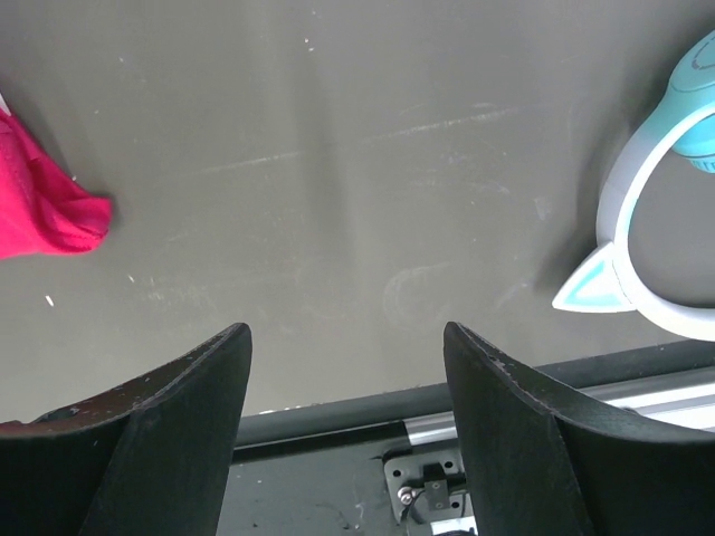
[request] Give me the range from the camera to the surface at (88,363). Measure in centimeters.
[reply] Somewhere near 31.7 cm.
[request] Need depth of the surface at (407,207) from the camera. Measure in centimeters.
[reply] I'd say 28.3 cm.
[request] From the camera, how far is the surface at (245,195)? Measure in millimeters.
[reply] Estimated at 280 mm.
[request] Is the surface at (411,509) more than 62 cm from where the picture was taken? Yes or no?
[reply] no
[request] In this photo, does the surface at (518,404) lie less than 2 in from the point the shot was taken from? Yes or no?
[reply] no
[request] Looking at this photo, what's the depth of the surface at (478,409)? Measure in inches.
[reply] I'd estimate 4.3 in.
